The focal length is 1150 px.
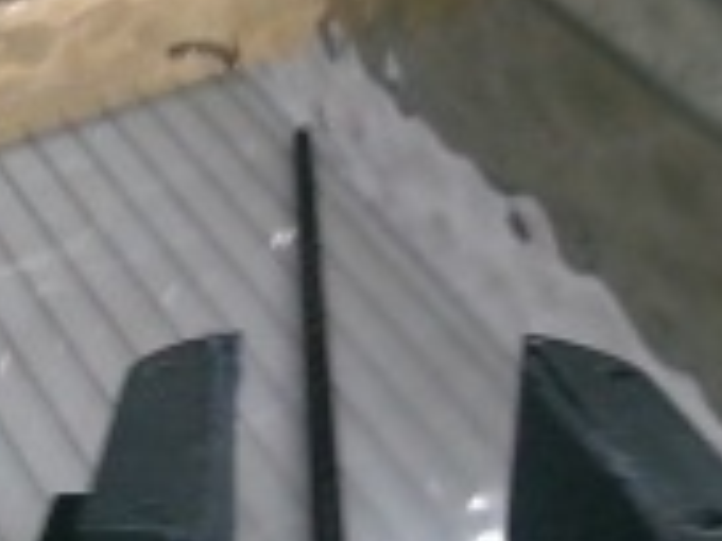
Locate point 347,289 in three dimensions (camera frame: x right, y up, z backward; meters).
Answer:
(-0.003, -0.004, -0.250)

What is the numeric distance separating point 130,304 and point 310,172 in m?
0.057

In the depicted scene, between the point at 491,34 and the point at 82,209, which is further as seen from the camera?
the point at 82,209

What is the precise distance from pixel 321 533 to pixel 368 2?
0.112 m

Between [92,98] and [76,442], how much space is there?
9.9cm

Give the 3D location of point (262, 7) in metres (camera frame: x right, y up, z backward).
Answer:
(-0.024, 0.063, -0.281)

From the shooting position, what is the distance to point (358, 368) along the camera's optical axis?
0.236 meters

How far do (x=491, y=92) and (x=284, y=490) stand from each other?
8.5 cm

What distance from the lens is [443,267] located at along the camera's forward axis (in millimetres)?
254

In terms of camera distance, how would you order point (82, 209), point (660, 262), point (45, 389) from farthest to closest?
point (82, 209)
point (45, 389)
point (660, 262)

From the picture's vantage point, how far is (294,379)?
0.232 m

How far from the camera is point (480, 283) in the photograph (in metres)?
0.246

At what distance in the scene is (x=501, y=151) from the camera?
229 mm

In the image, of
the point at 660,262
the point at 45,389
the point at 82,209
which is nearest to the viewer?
the point at 660,262

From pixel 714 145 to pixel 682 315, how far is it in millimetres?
31

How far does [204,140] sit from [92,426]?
0.287 ft

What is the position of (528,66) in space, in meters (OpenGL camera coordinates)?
(0.030, 0.037, -0.215)

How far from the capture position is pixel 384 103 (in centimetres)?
25.4

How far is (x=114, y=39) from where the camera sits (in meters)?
0.276

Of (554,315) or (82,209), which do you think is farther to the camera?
(82,209)

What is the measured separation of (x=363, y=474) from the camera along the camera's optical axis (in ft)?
0.716

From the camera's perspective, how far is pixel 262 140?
281 mm
